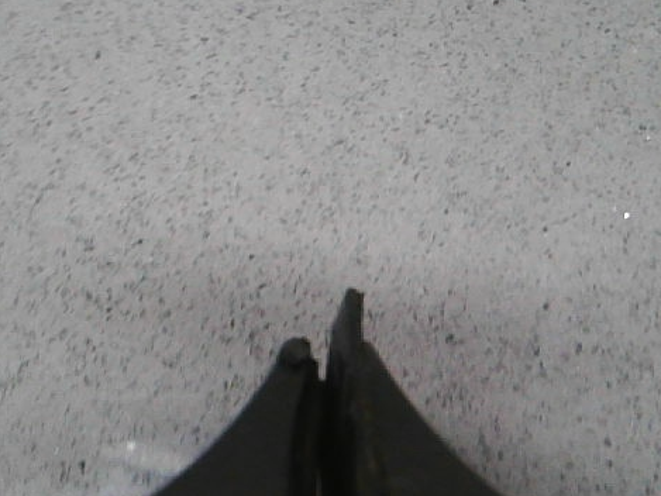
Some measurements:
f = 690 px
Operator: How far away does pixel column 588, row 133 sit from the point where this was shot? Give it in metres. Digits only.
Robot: 0.299
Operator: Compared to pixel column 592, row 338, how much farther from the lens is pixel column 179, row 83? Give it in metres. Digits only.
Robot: 0.041
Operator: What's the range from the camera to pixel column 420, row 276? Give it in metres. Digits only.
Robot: 0.280
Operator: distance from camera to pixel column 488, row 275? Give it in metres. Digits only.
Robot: 0.279
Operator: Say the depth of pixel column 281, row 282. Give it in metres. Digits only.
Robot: 0.280
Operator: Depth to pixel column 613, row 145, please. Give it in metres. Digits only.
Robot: 0.297
